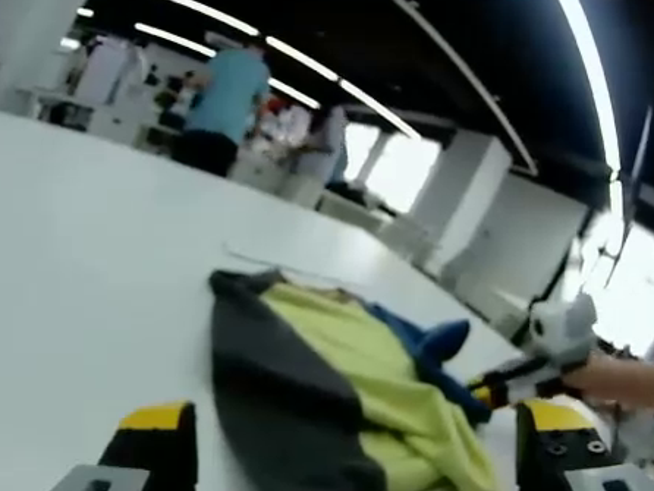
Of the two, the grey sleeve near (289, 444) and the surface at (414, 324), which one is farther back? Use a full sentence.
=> Comparing the surface at (414, 324) and the grey sleeve near (289, 444), the more distant object is the surface at (414, 324).
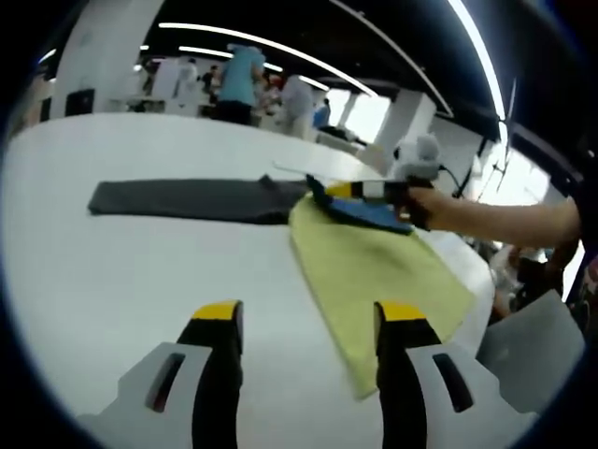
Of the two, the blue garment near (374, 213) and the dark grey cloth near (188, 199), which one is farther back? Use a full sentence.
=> Comparing the dark grey cloth near (188, 199) and the blue garment near (374, 213), the more distant object is the blue garment.
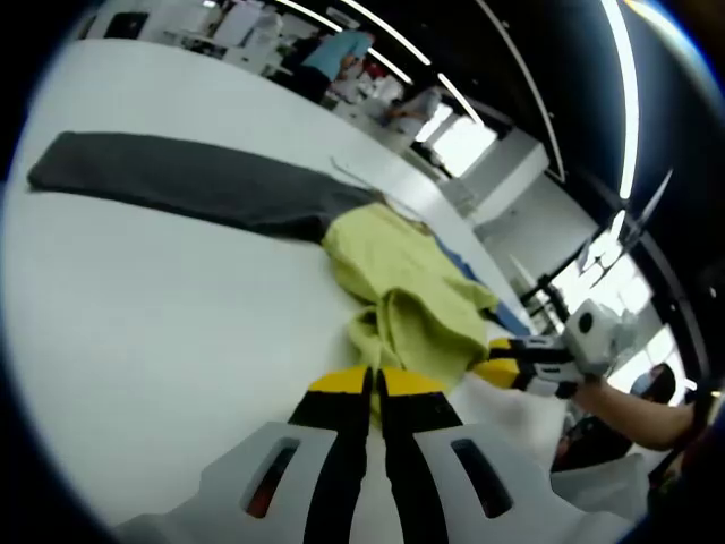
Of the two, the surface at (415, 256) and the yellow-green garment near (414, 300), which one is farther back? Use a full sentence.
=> Comparing the yellow-green garment near (414, 300) and the surface at (415, 256), the more distant object is the surface at (415, 256).
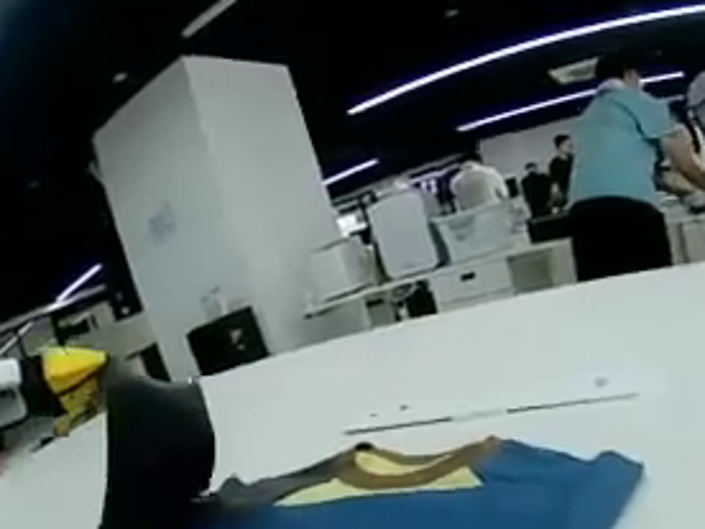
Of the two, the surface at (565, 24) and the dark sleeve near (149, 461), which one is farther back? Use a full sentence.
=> Comparing the dark sleeve near (149, 461) and the surface at (565, 24), the more distant object is the surface at (565, 24).
